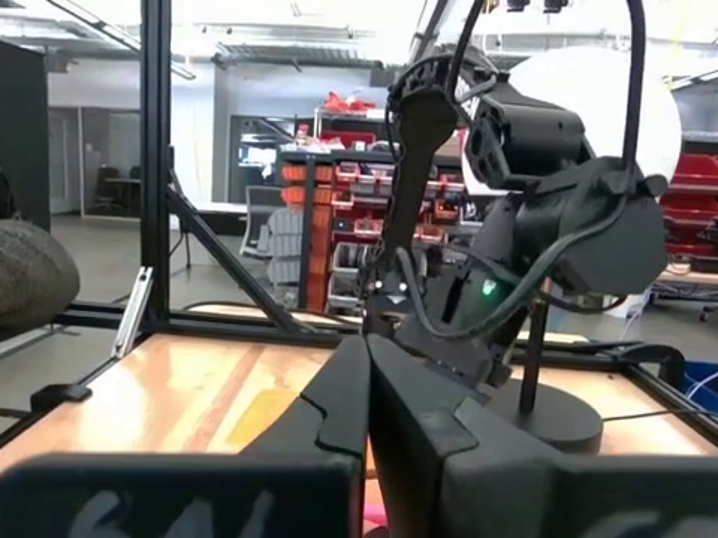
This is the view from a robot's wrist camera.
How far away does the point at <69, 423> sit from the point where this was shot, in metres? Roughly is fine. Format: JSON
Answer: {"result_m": 0.5}
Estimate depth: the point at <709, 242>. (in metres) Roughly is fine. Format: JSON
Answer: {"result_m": 2.9}
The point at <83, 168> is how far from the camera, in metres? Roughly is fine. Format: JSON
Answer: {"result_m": 4.3}
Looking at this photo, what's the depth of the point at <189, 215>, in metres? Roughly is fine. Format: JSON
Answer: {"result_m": 0.7}
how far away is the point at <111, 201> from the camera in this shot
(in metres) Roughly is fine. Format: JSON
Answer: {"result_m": 4.3}
